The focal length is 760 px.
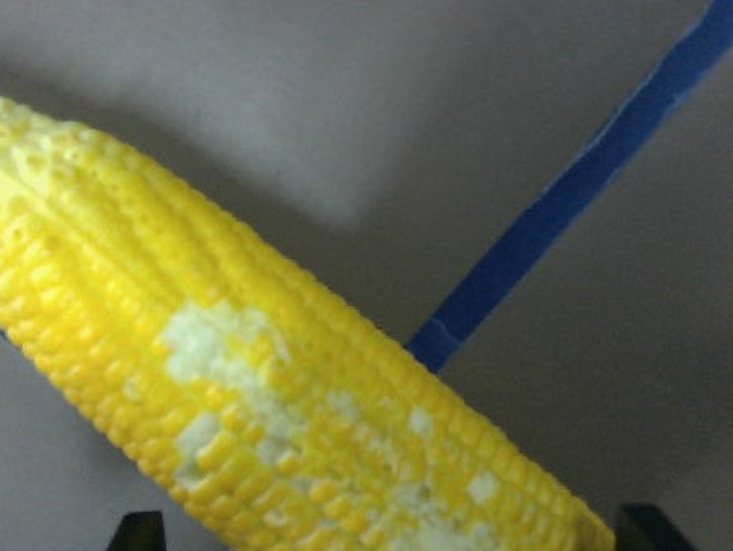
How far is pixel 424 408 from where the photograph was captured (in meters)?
0.138

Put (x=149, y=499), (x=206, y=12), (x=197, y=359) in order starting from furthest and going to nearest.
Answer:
(x=149, y=499) > (x=206, y=12) > (x=197, y=359)

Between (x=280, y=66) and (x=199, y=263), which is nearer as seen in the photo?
(x=199, y=263)

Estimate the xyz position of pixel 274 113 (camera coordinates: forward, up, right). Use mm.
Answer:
(161, 35, -20)

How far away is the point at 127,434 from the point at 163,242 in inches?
1.32

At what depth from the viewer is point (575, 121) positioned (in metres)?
0.167

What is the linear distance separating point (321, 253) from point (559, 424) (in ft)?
0.230

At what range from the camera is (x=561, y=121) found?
0.546 feet

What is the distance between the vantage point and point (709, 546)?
19.4cm

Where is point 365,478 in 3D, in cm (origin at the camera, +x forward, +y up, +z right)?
(12.9, -3.4, 0.0)

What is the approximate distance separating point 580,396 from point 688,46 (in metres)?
0.082

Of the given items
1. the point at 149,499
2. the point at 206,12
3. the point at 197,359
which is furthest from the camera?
the point at 149,499

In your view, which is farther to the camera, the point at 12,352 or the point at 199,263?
the point at 12,352

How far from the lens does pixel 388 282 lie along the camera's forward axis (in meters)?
0.171

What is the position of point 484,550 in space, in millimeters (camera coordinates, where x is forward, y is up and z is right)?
(135, -48, 21)

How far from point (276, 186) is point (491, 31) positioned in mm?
56

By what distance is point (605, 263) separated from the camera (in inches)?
6.88

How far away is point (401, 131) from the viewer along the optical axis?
0.537 ft

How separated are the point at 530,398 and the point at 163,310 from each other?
95mm

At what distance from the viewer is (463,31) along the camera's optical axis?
160mm

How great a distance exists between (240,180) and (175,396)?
57 mm

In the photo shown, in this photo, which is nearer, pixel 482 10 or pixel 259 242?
pixel 259 242

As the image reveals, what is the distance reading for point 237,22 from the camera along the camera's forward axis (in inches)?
6.13
